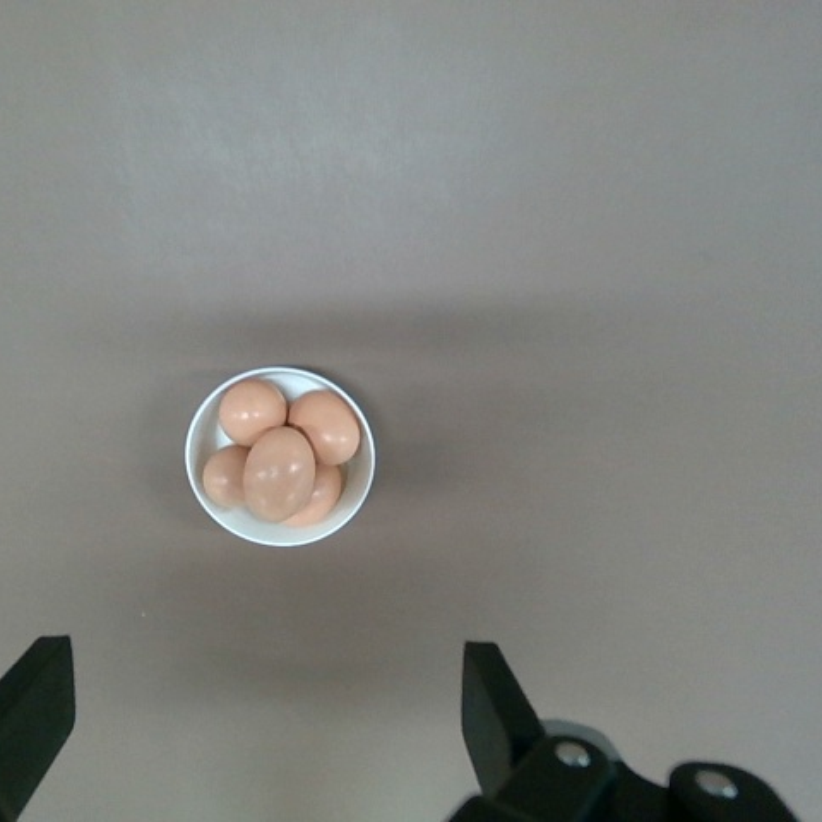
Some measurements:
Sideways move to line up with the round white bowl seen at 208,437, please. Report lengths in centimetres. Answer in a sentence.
The TCP must translate sideways to align with the round white bowl seen at 208,437, by 5.8 centimetres to the left.
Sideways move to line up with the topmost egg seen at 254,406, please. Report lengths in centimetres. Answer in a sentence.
The TCP must translate sideways to align with the topmost egg seen at 254,406, by 2.5 centimetres to the left.
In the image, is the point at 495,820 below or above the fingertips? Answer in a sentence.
The point at 495,820 appears below the fingertips in the image.
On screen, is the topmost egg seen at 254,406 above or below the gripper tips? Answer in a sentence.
The topmost egg seen at 254,406 appears above the gripper tips in the photo.
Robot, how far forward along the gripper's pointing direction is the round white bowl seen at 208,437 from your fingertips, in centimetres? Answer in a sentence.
Along where the gripper points, the separation between its tips and the round white bowl seen at 208,437 is 27.1 centimetres.
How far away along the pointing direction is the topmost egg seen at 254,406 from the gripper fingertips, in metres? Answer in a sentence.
The approach-axis offset between the TCP and the topmost egg seen at 254,406 is 0.247 metres.
